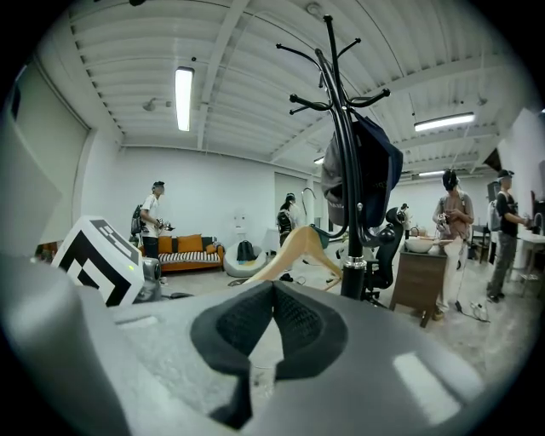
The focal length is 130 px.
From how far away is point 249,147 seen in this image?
3158 millimetres

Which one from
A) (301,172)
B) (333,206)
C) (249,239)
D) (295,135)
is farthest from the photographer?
(301,172)

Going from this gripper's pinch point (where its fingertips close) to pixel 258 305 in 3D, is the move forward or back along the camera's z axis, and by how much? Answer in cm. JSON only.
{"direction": "back", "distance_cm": 2.0}

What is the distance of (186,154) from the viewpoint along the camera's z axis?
2654 millimetres

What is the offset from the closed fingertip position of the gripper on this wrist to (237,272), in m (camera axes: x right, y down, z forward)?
(-0.671, 0.975, 2.167)

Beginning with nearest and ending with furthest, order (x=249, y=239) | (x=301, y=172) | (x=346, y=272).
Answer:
(x=346, y=272) → (x=249, y=239) → (x=301, y=172)

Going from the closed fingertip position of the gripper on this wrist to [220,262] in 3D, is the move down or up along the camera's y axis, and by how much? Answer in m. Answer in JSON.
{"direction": "down", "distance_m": 0.846}

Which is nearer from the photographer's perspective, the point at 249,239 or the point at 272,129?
the point at 272,129

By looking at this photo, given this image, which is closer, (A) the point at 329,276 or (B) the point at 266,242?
(A) the point at 329,276

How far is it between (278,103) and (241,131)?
1056 millimetres

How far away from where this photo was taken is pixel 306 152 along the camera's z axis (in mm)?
3405

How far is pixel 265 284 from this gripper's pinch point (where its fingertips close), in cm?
0.7

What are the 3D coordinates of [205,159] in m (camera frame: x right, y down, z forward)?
(-1.711, -1.476, 2.883)

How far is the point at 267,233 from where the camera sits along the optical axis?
3.612 metres

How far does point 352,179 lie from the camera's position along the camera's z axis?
25.5 cm

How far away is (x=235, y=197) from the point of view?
10.631 feet

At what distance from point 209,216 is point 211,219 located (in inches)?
2.94

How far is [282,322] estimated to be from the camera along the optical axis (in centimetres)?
8.8

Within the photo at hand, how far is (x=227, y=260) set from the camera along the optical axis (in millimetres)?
2416

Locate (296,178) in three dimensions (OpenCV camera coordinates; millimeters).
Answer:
(823, -1368, 4315)

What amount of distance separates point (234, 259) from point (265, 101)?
301.0 cm

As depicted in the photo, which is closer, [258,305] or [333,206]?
[258,305]

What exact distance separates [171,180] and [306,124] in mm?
3280

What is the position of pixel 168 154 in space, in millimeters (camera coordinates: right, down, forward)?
(-2553, -1541, 2427)

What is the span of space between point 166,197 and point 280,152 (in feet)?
10.030

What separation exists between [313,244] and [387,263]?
56.66 inches

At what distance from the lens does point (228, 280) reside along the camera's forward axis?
209.3 centimetres
